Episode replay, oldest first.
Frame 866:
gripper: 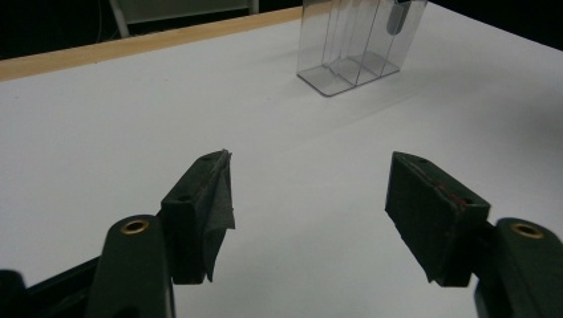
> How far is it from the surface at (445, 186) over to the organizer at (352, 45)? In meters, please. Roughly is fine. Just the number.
0.24
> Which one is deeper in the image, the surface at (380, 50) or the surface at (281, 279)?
surface at (380, 50)
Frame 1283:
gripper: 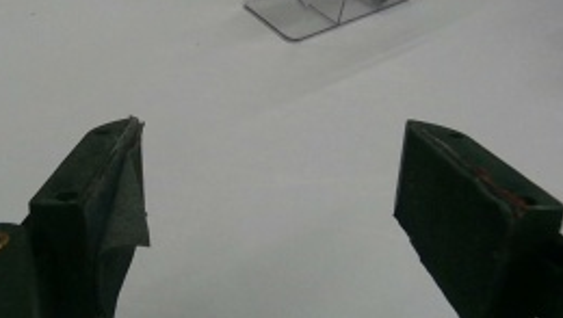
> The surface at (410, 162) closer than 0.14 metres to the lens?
yes
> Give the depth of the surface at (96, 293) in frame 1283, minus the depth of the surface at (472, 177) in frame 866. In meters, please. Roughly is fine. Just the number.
-0.17
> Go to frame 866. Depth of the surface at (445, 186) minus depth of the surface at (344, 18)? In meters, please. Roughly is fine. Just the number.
-0.18
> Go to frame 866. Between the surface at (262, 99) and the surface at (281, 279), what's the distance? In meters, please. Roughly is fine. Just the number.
0.19
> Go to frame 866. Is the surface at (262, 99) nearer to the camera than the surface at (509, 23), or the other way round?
surface at (262, 99)
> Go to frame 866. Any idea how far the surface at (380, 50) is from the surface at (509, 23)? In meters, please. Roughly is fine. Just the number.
0.47
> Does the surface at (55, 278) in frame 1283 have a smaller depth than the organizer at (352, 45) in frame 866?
yes
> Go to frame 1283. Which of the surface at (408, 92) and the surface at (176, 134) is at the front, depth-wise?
surface at (176, 134)
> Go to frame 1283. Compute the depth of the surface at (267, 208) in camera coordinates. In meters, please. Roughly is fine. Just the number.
0.22
